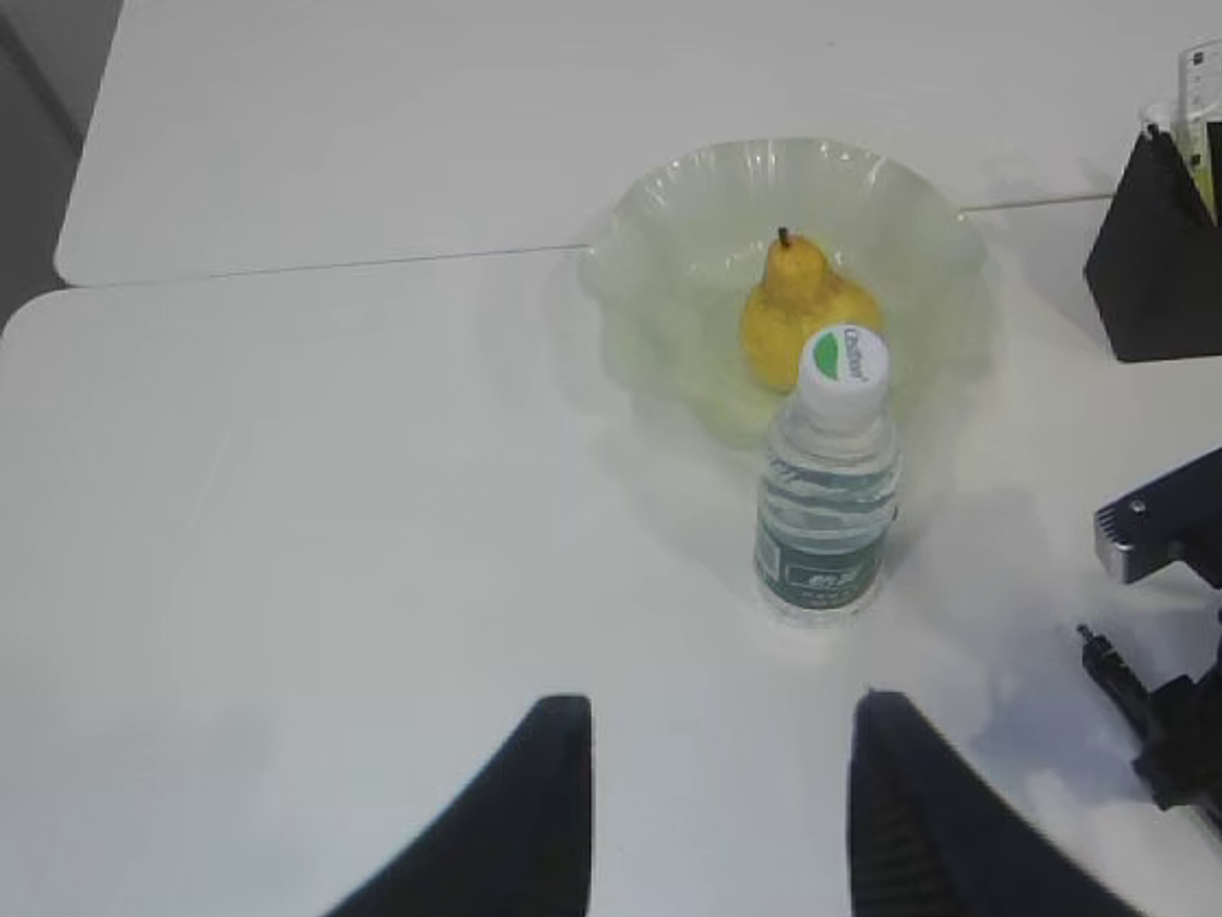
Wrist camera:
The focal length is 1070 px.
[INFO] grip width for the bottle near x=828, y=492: 5.3 centimeters
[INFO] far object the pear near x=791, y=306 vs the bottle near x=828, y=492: The pear
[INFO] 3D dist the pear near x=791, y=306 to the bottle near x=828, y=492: 15.4 centimeters
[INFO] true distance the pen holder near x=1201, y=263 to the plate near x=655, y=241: 28.3 centimeters
